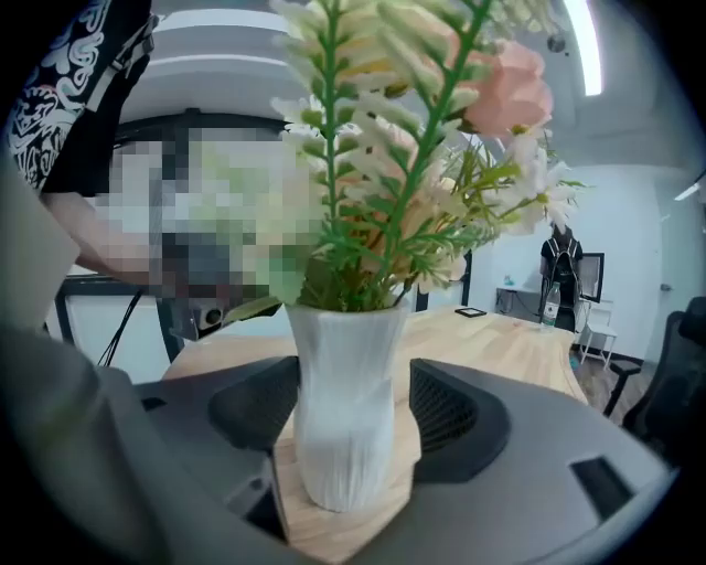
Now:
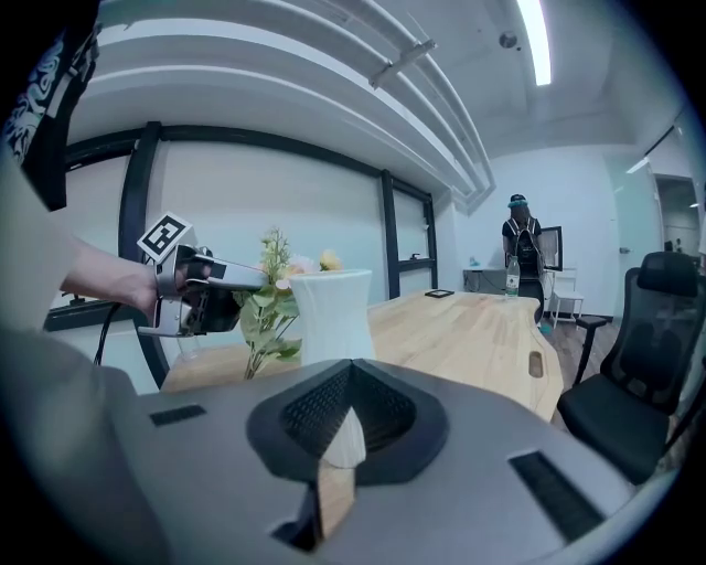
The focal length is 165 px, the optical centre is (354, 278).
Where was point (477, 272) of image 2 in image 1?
[511, 291]
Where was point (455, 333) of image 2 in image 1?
[484, 362]
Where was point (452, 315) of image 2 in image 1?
[484, 339]
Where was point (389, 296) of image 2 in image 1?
[416, 307]
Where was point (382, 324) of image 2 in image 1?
[405, 340]
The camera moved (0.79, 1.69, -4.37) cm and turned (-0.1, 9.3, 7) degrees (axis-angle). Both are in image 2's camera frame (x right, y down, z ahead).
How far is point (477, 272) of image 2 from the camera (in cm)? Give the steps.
Match in image 1: (511, 291)
Lens distortion: too large to triangulate
Depth: about 213.3 cm
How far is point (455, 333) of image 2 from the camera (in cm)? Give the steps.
Match in image 1: (484, 362)
Lens distortion: too large to triangulate
Depth: about 46.8 cm
